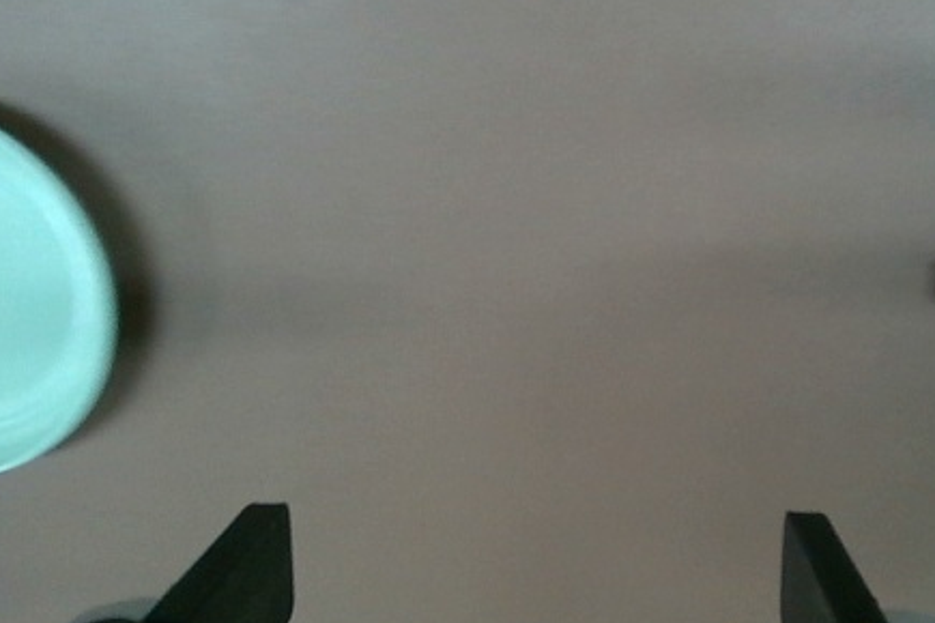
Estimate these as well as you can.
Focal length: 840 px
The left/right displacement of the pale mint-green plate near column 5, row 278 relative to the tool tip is 11 inches to the left.
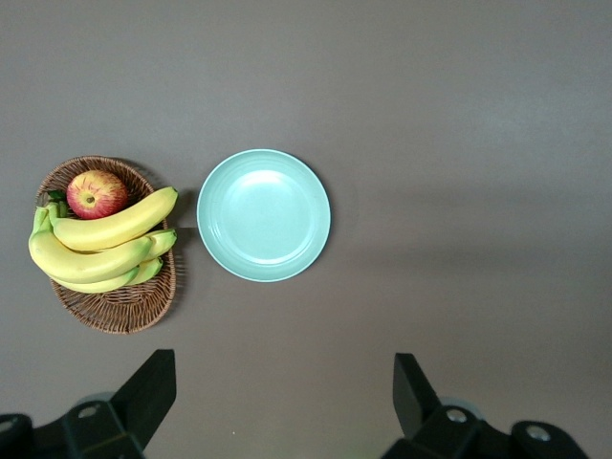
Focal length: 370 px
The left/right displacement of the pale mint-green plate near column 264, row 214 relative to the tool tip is 2 inches to the left.
